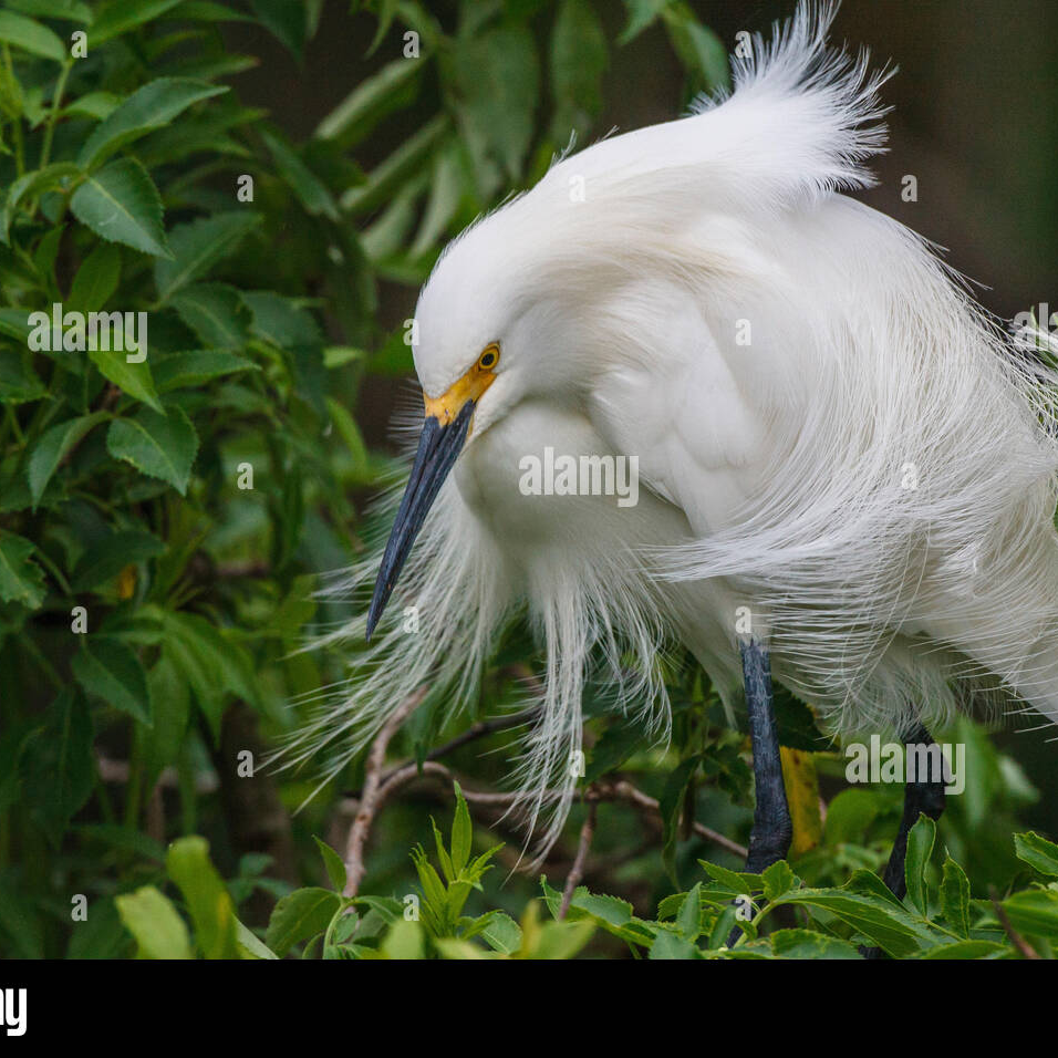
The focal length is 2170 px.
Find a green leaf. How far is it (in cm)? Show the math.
Pixel: (498, 94)
Opposite edges: (496, 27), (510, 178)
Apparent span = sqrt((510 - 496)**2 + (178 - 27)**2) = 152 px
True span ~ 5.6 cm
Distance = focal length * true span / apparent span = 2170 * 5.6 / 152 = 79.9 cm
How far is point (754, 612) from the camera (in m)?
0.654
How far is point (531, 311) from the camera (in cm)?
63.7
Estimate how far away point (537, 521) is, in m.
0.676
